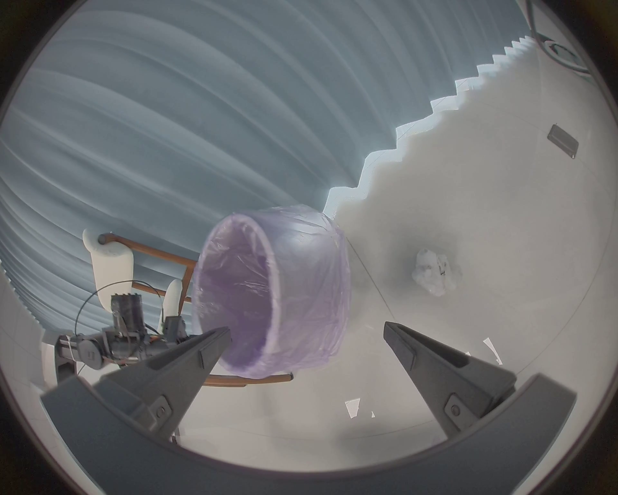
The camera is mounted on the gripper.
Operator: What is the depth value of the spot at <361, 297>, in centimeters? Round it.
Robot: That's 46cm.
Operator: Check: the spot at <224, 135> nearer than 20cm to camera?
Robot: No.
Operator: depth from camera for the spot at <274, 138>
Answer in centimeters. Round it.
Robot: The spot at <274, 138> sits about 47cm away.
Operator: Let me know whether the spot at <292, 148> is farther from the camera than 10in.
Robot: Yes.
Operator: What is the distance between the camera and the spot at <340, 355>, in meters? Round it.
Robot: Roughly 0.44m.
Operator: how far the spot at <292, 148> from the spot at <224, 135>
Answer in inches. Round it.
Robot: About 9in.
